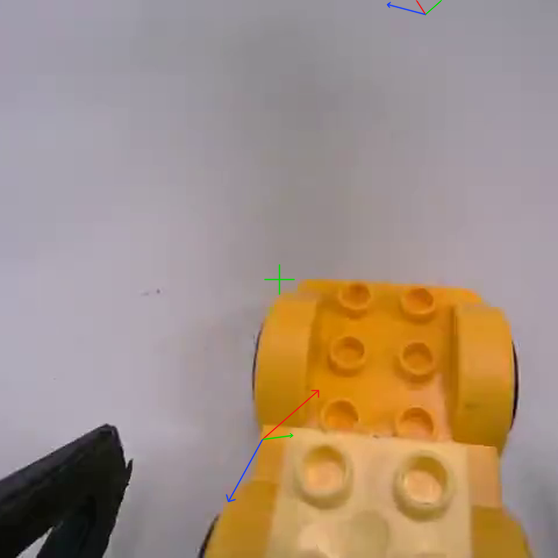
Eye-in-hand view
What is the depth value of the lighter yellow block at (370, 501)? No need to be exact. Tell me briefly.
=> 7cm or so.
